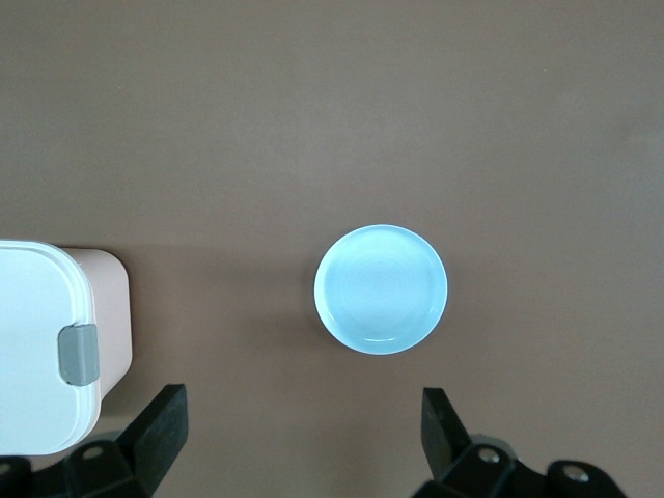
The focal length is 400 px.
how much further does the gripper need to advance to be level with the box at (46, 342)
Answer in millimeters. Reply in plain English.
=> Projected onto the approach axis, the distance from the fingertips to the box at (46, 342) comes to 261 mm.
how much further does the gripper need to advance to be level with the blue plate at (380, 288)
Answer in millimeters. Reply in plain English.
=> Projected onto the approach axis, the distance from the fingertips to the blue plate at (380, 288) comes to 406 mm.
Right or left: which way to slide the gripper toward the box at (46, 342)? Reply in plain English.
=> Relative to the end effector, the box at (46, 342) falls on the left.
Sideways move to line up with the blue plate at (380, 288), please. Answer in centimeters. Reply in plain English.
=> Measured sideways from the fingers, the position of the blue plate at (380, 288) is 8.0 cm right.
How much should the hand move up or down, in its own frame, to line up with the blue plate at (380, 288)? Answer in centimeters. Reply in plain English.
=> The gripper's vertical error to the blue plate at (380, 288), expressed in its own frame, is 4.2 cm down.
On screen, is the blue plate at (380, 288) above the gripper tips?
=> Yes.
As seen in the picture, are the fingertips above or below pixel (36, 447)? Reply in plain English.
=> In the picture, the fingertips are above pixel (36, 447).
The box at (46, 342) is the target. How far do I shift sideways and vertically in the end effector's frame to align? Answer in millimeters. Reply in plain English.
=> Aligning the claw with the box at (46, 342) in the gripper's own frame takes 298 mm left and 70 mm down.
